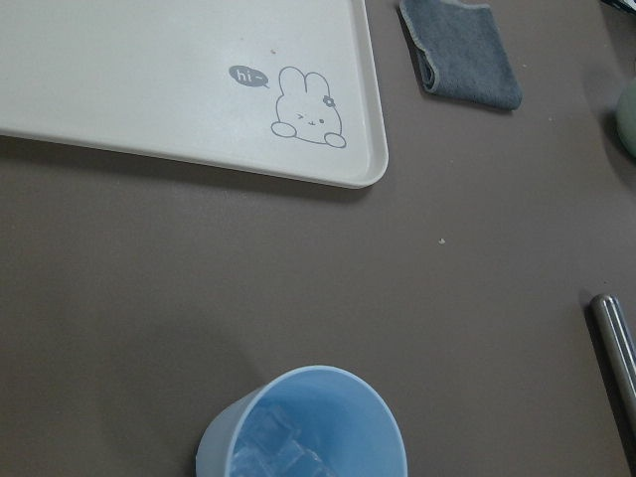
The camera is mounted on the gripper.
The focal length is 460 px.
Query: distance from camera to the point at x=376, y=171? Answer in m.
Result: About 0.339 m.
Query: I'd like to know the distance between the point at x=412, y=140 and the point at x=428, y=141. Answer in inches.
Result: Estimated: 0.7 in.
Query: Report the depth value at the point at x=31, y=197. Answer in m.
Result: Roughly 0.231 m from the viewpoint.
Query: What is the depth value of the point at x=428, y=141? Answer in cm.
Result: Roughly 39.1 cm.
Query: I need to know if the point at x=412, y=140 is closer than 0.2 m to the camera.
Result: no
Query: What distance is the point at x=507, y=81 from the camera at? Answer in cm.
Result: Somewhere near 45.8 cm.
